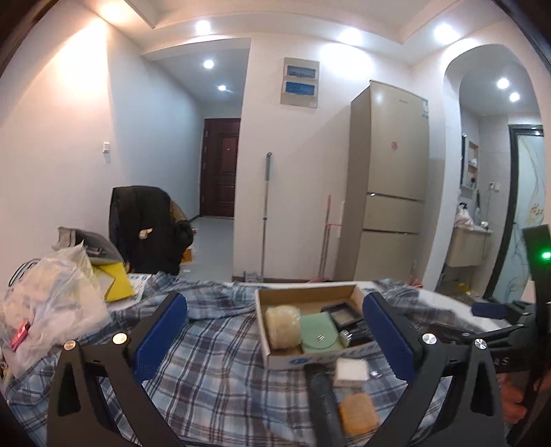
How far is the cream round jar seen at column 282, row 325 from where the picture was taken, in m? approximately 0.294 m
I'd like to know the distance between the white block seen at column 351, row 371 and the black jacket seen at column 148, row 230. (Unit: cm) approximately 144.6 cm
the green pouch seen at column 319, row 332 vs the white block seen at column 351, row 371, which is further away the green pouch
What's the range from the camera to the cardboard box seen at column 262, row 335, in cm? approximately 29.7 cm
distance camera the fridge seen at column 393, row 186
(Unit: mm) approximately 1263 mm
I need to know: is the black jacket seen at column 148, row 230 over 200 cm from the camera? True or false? false
